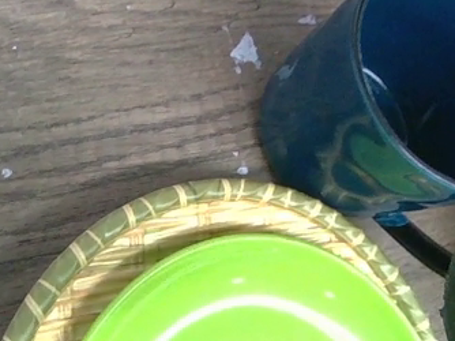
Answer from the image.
Q1. Would tapping the dark blue mug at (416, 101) from the left move it closer to the middle of the image?
A1. no

Q2. Suppose the dark blue mug gets flicked horizontally so it crosses the whole picture before leaving. Does it go left or right?
A2. left

